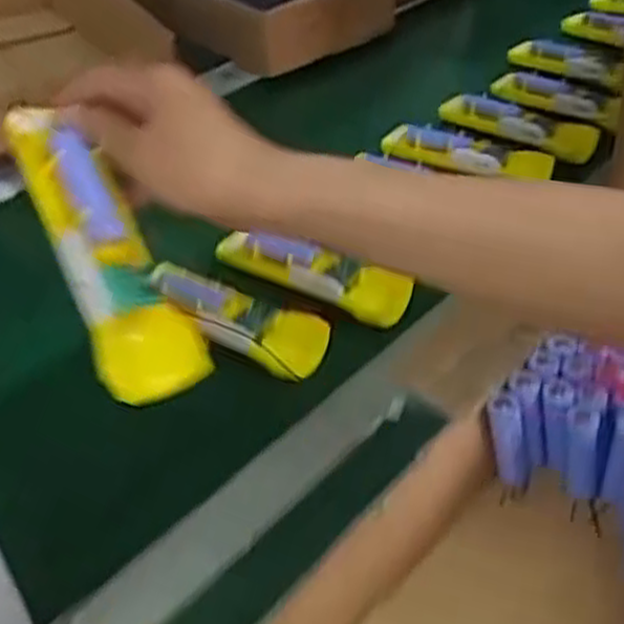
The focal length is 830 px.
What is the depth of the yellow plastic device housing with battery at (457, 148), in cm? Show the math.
Endpoints: (382, 138), (553, 168)
Physical size ≈ 16.0 cm
Size in the image = √((553 − 382)² + (168 − 138)²) = 174 px
Distance = focal length × physical size ÷ size in the image = 830 × 16.0 ÷ 174 = 76.3 cm
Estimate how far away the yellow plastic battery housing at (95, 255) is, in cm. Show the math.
Endpoints: (11, 109), (174, 396)
Physical size ≈ 16.4 cm
Size in the image = √((174 − 11)² + (396 − 109)²) = 330 px
Distance = focal length × physical size ÷ size in the image = 830 × 16.4 ÷ 330 = 41.2 cm
